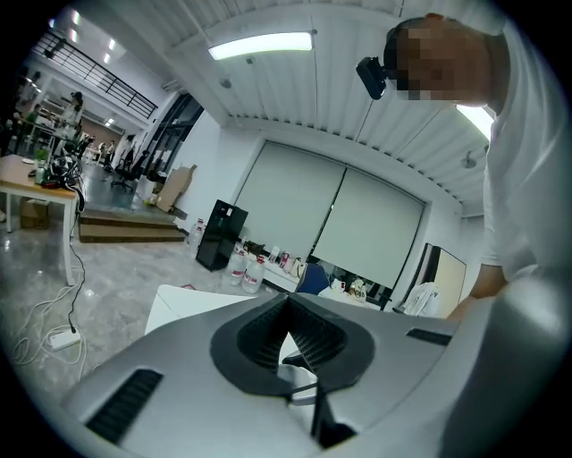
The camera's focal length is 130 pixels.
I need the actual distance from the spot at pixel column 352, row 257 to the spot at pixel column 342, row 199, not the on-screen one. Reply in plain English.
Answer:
Best guess: 1.08 m.
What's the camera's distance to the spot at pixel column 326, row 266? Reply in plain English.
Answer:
It's roughly 2.44 m from the lens.
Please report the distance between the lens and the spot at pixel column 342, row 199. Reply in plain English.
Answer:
About 2.38 m from the camera.
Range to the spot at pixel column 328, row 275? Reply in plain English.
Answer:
Depth: 2.44 m.
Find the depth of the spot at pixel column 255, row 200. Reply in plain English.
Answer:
2.64 m, roughly.
